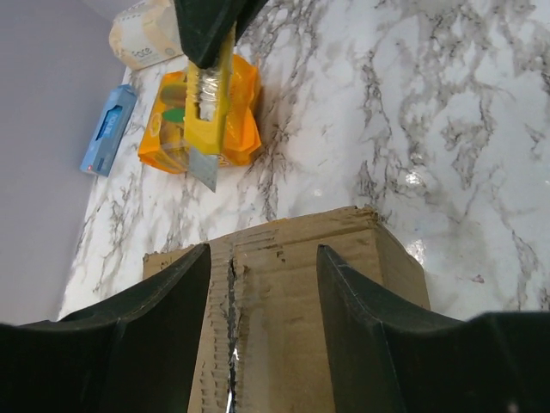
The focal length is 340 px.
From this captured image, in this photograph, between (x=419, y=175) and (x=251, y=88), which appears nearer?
(x=419, y=175)

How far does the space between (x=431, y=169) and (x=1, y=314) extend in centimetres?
61.2

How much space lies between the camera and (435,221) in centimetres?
30.5

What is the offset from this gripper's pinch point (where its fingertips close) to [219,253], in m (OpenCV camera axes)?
(-0.026, 0.005, 0.039)

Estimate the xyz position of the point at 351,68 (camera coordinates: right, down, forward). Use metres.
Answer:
(0.088, -0.170, 0.402)

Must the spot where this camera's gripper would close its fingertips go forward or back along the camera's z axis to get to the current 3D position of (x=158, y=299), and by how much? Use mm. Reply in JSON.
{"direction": "back", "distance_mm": 62}

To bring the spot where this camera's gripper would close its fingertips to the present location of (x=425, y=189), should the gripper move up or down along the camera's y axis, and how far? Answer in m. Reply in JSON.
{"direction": "up", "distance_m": 0.038}

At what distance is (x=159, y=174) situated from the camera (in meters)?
0.52

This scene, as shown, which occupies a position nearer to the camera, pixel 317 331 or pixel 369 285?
pixel 369 285

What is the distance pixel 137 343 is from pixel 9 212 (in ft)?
1.89

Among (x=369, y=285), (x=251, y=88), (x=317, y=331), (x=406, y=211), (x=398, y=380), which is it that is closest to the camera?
(x=398, y=380)

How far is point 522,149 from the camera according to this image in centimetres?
28.7

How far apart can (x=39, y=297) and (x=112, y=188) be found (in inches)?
8.11

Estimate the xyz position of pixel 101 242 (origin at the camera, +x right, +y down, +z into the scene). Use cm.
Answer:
(-28.7, 5.2, 54.7)

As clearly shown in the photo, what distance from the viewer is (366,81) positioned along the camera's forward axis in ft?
1.27

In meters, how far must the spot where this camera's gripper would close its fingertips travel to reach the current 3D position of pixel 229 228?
0.28

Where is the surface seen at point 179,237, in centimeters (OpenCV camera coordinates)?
(-13.5, 3.7, 46.1)

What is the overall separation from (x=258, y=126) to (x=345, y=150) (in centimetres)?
13.5

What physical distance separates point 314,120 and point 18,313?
52.6 cm

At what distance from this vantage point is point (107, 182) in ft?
1.93

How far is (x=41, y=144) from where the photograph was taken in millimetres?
548

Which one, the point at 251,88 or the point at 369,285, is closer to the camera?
the point at 369,285

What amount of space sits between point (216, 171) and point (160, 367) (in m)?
0.12

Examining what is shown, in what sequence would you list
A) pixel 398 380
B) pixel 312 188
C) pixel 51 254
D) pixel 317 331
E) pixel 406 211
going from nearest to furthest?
1. pixel 398 380
2. pixel 317 331
3. pixel 406 211
4. pixel 312 188
5. pixel 51 254

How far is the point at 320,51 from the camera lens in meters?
0.43

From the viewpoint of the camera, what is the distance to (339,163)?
0.37 m

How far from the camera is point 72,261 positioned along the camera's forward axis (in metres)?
0.58
